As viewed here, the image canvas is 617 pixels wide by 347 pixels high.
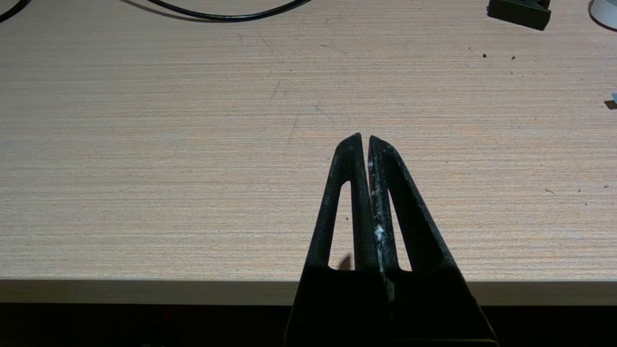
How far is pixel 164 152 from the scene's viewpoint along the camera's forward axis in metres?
0.314

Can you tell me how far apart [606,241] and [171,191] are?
0.295 meters

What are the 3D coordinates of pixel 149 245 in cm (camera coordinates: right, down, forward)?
(-10.4, 4.7, 26.7)

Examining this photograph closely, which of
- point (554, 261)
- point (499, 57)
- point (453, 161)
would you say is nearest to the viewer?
point (554, 261)

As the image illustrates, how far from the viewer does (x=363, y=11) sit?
425 millimetres

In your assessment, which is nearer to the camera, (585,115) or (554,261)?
(554,261)

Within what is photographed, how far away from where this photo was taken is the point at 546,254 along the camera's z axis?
246 millimetres

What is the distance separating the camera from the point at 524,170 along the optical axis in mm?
287

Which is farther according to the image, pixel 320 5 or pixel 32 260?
pixel 320 5

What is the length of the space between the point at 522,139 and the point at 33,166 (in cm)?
37.7

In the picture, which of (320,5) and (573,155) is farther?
(320,5)

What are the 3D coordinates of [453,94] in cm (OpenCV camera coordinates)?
(12.5, -6.9, 34.0)

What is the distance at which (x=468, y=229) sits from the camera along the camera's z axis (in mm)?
260

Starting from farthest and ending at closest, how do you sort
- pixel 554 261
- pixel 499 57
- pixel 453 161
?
pixel 499 57 → pixel 453 161 → pixel 554 261

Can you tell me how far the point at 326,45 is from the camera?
0.390 m

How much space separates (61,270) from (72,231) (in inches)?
1.11

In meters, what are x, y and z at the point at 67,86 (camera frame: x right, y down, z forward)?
(-0.218, -0.079, 0.370)

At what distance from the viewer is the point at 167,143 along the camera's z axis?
319mm

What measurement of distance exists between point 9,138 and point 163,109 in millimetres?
123

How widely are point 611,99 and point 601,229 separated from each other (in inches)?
5.51

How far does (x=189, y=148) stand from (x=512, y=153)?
24.8 cm

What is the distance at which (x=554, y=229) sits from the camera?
0.842ft

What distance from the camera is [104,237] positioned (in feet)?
0.894
